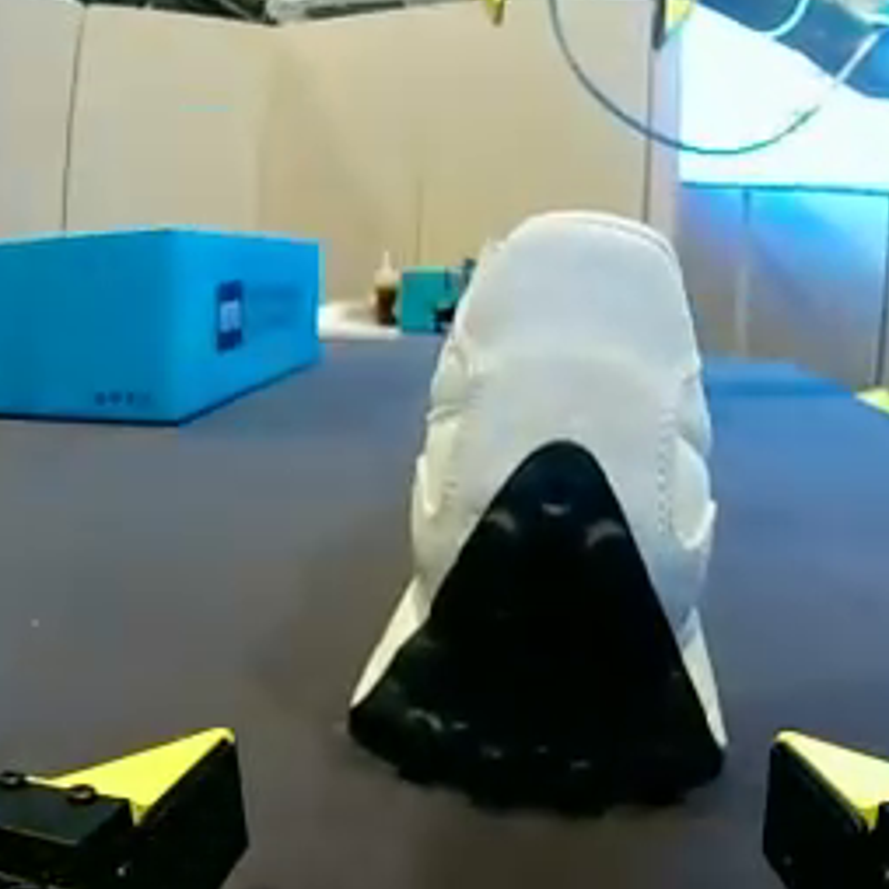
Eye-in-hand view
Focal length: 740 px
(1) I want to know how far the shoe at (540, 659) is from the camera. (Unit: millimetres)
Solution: 148
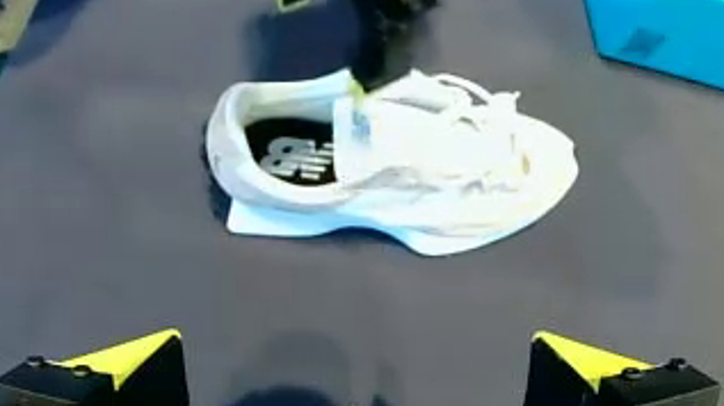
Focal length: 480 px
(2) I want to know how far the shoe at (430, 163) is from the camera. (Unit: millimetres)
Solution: 299
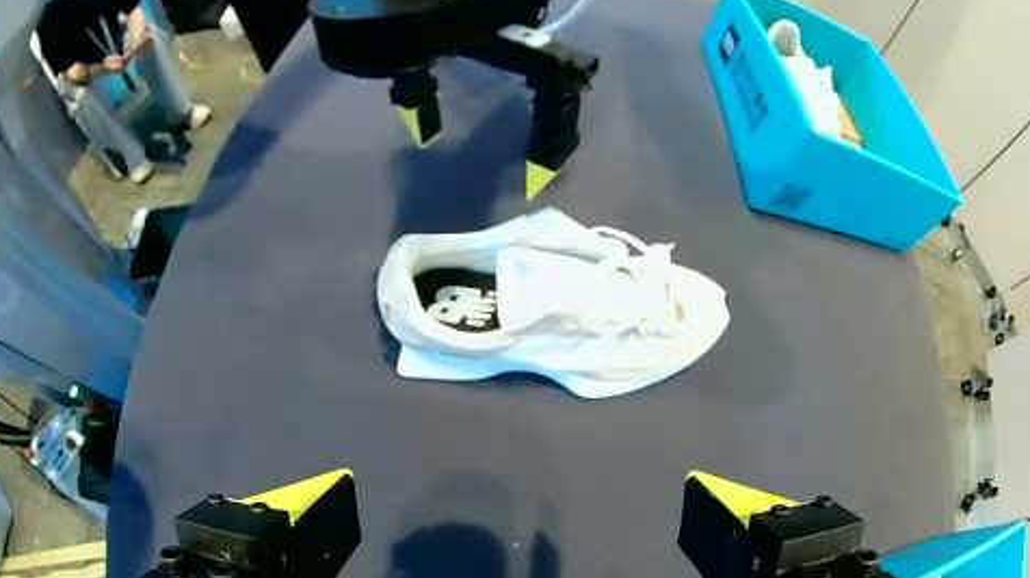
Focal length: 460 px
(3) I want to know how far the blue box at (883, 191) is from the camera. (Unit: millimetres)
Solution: 401
